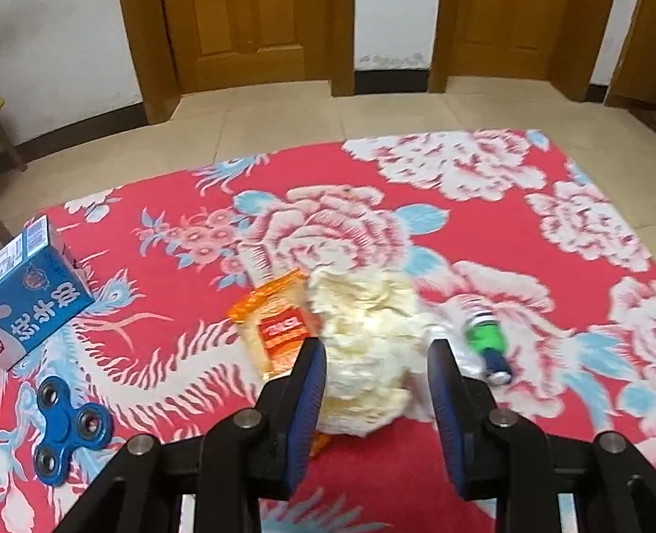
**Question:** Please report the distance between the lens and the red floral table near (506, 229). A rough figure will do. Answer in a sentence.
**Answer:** Its depth is about 25 centimetres.

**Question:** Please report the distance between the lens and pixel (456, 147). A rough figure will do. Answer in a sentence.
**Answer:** Its depth is about 32 centimetres.

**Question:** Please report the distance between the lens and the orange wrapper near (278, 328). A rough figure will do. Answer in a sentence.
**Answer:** Its depth is about 19 centimetres.

